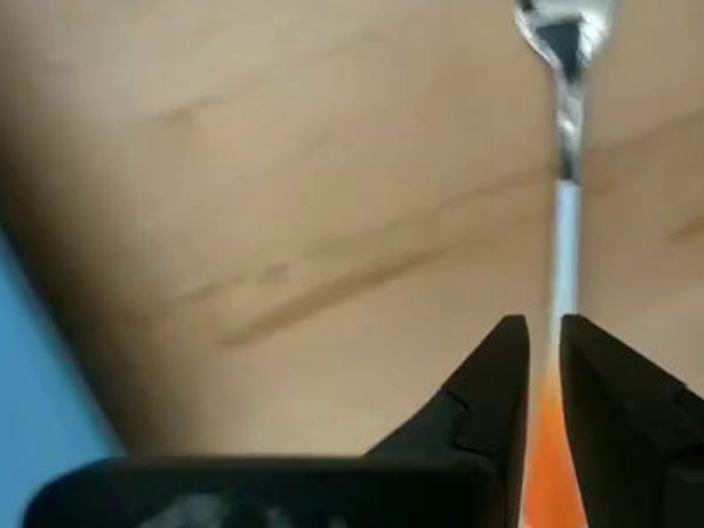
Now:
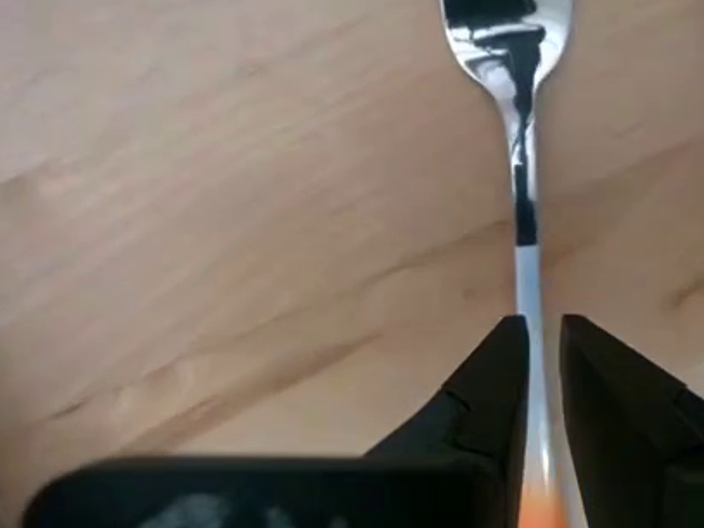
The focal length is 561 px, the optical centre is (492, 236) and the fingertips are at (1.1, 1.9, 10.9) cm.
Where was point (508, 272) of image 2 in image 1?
[552, 205]
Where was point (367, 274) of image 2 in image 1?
[445, 199]
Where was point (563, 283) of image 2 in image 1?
[593, 216]
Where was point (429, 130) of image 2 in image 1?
[499, 89]
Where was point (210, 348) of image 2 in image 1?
[317, 252]
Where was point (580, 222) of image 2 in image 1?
[611, 169]
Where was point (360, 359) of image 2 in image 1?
[435, 267]
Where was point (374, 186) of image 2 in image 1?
[455, 130]
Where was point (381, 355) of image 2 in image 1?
[451, 264]
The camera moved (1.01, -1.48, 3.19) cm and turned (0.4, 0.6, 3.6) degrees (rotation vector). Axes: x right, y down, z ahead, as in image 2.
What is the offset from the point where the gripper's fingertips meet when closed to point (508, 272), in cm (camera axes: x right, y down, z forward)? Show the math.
Match in image 1: (552, 205)
Lens distortion: small
Corrected for the turn = (552, 205) rotated by (-0.4, -0.6, -3.6) degrees = (544, 205)
Shift in y = 205 - 272 = -67 px
Pixels from centre = 205 - 236 = -31 px
Depth = (focal length * move down - pixels from centre * move ahead) / shift = (561 * (-1.48) - (-31) * 3.19) / (-67) = (-830.28 - (-98.89)) / (-67) = -731.39 / (-67) = 10.9 cm
Right of the camera = (x - centre x) * depth / focal length = (508 - 492) * 10.9 / 561 = 0.3 cm
Down from the camera = (y - centre y) * depth / focal length = (272 - 236) * 10.9 / 561 = 0.7 cm
From the fingertips = (right, down, depth) - fingertips = (0.3, 0.7, 10.9) - (1.1, 1.9, 10.9) = (-0.8, -1.2, 0.0) cm
Between the fingers? maybe
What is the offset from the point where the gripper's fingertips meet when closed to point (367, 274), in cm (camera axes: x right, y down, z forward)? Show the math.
Match in image 1: (445, 199)
Lens distortion: small
Corrected for the turn = (445, 199) rotated by (-0.4, -0.6, -3.6) degrees = (437, 206)
Shift in x = 437 - 367 = 70 px
Pixels from centre = 437 - 492 = -55 px
Depth = (focal length * move right - pixels from centre * move ahead) / shift = (561 * 1.01 - (-55) * 3.19) / 70 = (566.61 - (-175.45)) / 70 = 742.06 / 70 = 10.6 cm
Right of the camera = (x - centre x) * depth / focal length = (367 - 492) * 10.6 / 561 = -2.4 cm
Down from the camera = (y - centre y) * depth / focal length = (274 - 236) * 10.6 / 561 = 0.7 cm
From the fingertips = (right, down, depth) - fingertips = (-2.4, 0.7, 10.6) - (1.1, 1.9, 10.9) = (-3.5, -1.2, -0.3) cm
Between the fingers? maybe
